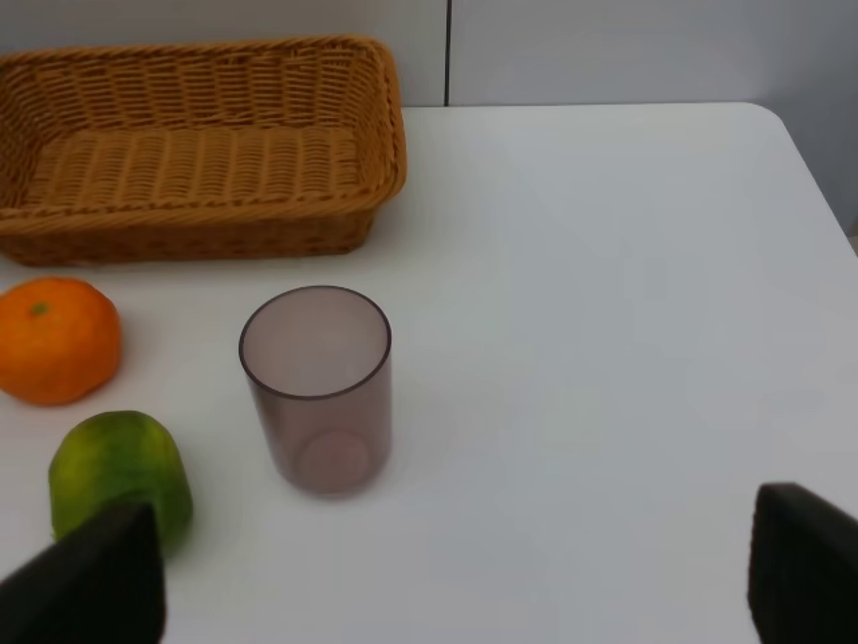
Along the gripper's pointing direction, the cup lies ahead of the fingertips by 10.8 inches.
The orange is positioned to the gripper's left.
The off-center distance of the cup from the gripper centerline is 2.4 inches to the left.
